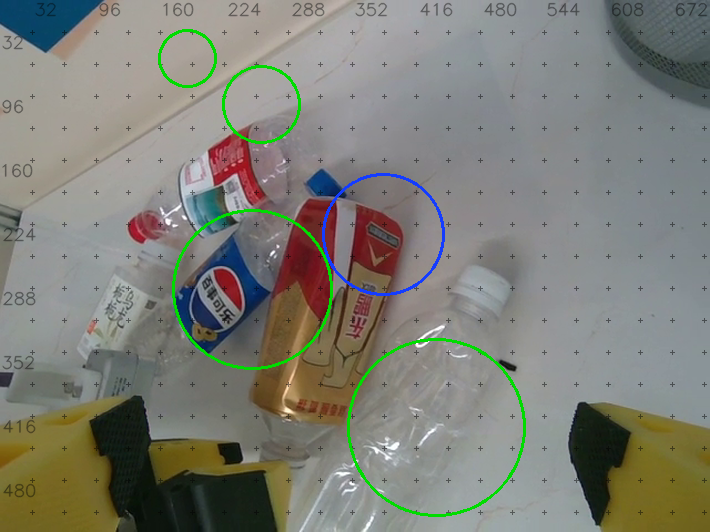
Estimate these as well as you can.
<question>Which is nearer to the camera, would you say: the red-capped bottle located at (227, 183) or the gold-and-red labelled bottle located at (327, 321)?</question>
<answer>the gold-and-red labelled bottle</answer>
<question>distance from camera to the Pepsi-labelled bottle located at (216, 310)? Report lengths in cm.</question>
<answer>approximately 33.7 cm</answer>
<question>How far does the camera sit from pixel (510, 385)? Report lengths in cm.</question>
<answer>approximately 25.3 cm</answer>
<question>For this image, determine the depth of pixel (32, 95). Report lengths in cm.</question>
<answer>approximately 53.1 cm</answer>
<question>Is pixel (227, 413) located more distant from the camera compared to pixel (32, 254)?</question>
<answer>no</answer>
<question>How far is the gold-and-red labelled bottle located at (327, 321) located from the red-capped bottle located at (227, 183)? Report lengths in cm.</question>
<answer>approximately 18.1 cm</answer>
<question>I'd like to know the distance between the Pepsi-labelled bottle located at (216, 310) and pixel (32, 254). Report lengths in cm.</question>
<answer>approximately 49.0 cm</answer>
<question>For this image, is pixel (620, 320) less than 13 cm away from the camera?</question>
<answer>no</answer>
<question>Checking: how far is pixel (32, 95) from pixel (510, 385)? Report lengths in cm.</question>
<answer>approximately 62.5 cm</answer>
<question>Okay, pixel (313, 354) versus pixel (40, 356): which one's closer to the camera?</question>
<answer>pixel (313, 354)</answer>
